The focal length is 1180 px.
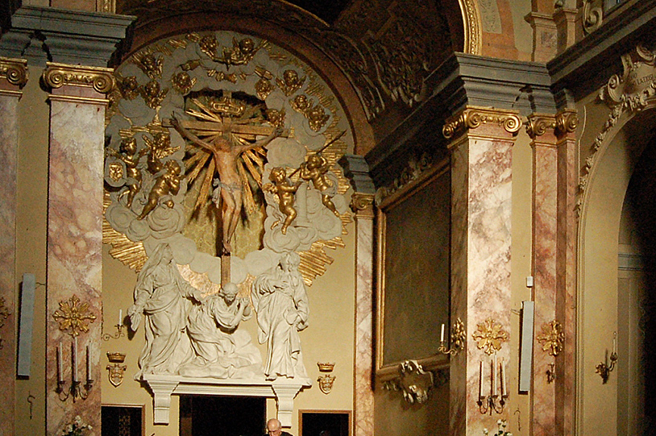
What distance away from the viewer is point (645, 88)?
1230cm

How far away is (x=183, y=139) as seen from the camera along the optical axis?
19.5 meters

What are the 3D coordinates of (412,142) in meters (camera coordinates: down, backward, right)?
(-1.12, -17.28, 1.24)

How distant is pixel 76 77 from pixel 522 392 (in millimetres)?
6323

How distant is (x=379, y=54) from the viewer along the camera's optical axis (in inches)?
730

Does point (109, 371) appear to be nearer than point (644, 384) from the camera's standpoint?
No

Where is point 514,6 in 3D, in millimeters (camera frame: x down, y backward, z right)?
(-2729, -15053, 2407)

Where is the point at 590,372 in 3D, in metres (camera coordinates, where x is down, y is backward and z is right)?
(1.80, -13.51, 3.05)

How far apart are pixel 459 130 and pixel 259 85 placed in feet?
20.5

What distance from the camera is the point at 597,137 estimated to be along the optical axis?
13488mm

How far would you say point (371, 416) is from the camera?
1920 centimetres

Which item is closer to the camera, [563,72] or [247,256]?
[563,72]

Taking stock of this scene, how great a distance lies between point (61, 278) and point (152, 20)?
737cm

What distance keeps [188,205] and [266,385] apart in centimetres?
316

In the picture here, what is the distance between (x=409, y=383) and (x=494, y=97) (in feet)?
15.3

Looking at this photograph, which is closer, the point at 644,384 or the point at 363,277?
the point at 644,384

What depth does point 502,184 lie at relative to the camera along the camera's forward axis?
14321 millimetres

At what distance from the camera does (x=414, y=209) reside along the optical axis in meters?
17.5

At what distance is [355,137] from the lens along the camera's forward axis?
66.2ft

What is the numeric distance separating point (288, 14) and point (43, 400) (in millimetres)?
9063

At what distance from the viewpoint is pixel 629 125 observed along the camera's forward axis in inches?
507
